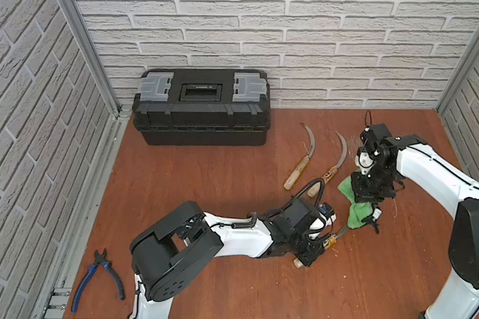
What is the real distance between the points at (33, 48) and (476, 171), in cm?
128.5
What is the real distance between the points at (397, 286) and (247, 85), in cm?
68.7
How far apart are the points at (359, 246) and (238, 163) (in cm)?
43.6
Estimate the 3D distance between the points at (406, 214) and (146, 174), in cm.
77.7
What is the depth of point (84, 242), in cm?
93.6
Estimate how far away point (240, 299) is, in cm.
83.0
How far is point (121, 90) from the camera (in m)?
1.206
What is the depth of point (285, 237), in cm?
72.7
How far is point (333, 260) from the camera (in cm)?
89.6
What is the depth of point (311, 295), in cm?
83.7
